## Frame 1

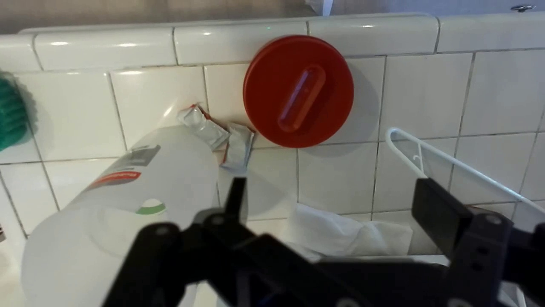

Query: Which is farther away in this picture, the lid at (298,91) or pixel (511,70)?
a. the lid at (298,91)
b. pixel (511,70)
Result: b
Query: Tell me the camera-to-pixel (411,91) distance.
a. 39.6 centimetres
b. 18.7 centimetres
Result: a
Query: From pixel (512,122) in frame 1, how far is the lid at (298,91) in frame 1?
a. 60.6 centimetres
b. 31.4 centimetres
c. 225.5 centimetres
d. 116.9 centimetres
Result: b
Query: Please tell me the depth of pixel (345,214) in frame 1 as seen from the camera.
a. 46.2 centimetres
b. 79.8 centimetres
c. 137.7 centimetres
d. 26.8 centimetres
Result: a
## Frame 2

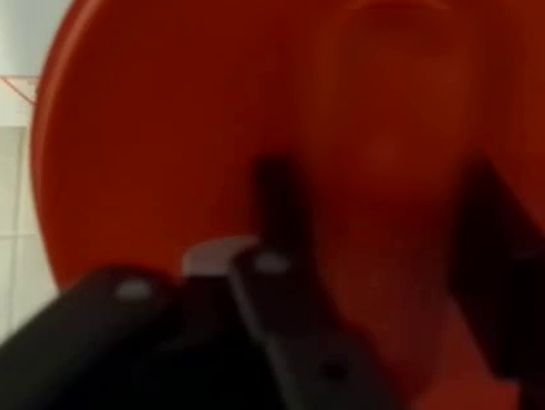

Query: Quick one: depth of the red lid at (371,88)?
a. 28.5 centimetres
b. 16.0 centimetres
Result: b
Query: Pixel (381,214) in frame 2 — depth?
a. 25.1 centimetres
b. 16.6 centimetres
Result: b
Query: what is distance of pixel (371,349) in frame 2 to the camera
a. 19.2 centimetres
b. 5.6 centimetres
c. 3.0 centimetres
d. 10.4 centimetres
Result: d
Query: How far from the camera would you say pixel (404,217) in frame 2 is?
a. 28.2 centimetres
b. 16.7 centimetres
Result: b
